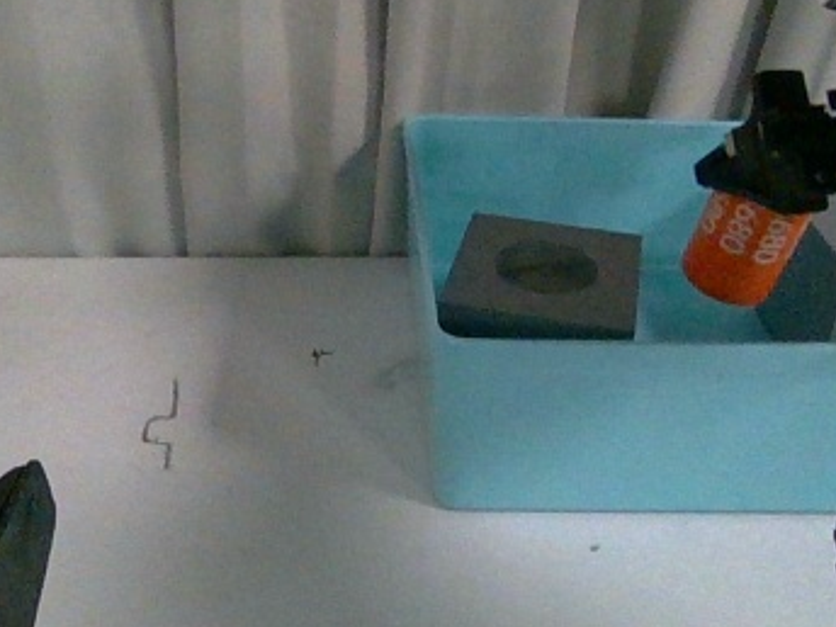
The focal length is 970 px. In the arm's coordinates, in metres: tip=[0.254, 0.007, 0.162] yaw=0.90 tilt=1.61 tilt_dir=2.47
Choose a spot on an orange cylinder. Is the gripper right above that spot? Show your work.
Orange cylinder: at (740, 251)
Going straight down, the gripper lands: below the image
Gap right in the image ≈ 0.173 m
Gap up in the image ≈ 0.300 m
Image right, in the arm's axes = (cos(yaw), sin(yaw)) = (cos(0.90), sin(0.90)) = (0.622, 0.783)
Image up, in the arm's axes = (-sin(yaw), cos(yaw)) = (-0.783, 0.622)
Move = gap right * image right + gap up * image up = 0.173 * (0.622, 0.783) + 0.300 * (-0.783, 0.622) = (-0.127, 0.322) m
Target = tip + move = (0.254, 0.007) + (-0.127, 0.322) = (0.127, 0.329) m
Distance to move = sqrt((-0.127)^2 + 0.322^2) = 0.346 m
Lined up (within 0.02 m)? 0.346 >= 0.02, so no
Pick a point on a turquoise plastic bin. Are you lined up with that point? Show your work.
Turquoise plastic bin: at (793, 421)
Going straight down, the gripper lands: below the image
Gap right in the image ≈ 0.195 m
Gap up in the image ≈ 0.258 m
Image right, in the arm's axes = (cos(yaw), sin(yaw)) = (cos(0.90), sin(0.90)) = (0.622, 0.783)
Image up, in the arm's axes = (-sin(yaw), cos(yaw)) = (-0.783, 0.622)
Move = gap right * image right + gap up * image up = 0.195 * (0.622, 0.783) + 0.258 * (-0.783, 0.622) = (-0.081, 0.313) m
Target = tip + move = (0.254, 0.007) + (-0.081, 0.313) = (0.173, 0.320) m
Distance to move = sqrt((-0.081)^2 + 0.313^2) = 0.323 m
Lined up (within 0.02 m)? 0.323 >= 0.02, so no
